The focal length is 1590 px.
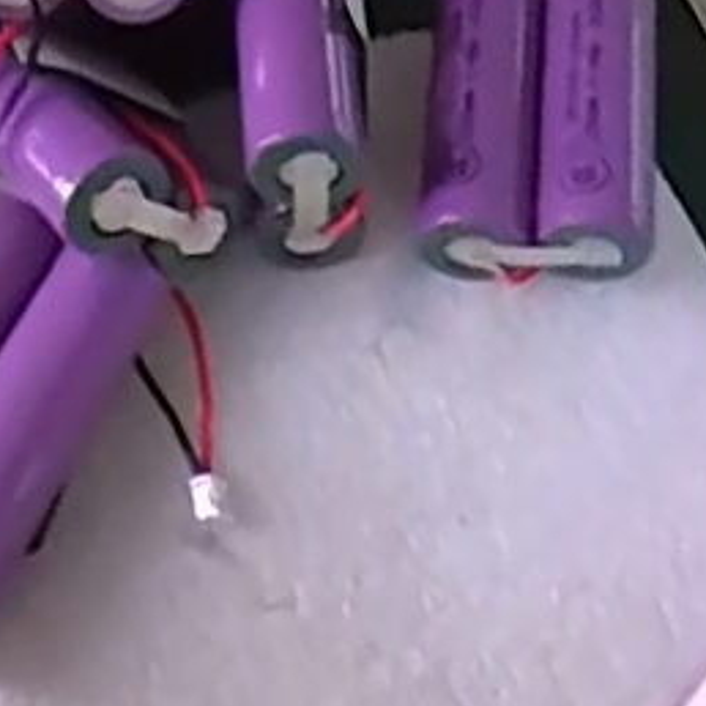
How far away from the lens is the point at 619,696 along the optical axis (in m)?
0.232

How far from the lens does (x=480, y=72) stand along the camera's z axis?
252 millimetres

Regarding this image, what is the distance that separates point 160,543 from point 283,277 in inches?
1.86

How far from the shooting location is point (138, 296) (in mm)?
244

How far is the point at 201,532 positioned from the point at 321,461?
2.1 cm

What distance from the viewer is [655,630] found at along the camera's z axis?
235 millimetres

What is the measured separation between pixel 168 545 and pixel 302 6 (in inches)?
3.37

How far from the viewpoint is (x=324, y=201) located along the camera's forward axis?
243 millimetres

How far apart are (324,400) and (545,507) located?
0.125 feet

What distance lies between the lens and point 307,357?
0.254 m

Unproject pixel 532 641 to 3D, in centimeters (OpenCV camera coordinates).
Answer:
(2.6, 4.2, 23.5)

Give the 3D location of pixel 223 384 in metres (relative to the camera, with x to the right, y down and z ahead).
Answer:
(-0.021, 0.005, 0.254)

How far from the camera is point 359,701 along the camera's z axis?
23.5 cm

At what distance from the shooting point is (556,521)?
0.241 m

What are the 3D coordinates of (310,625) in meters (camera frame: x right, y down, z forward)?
(-0.006, 0.040, 0.238)

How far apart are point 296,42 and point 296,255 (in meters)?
0.034

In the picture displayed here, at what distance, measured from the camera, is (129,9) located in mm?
243

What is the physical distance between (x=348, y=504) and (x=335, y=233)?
42mm
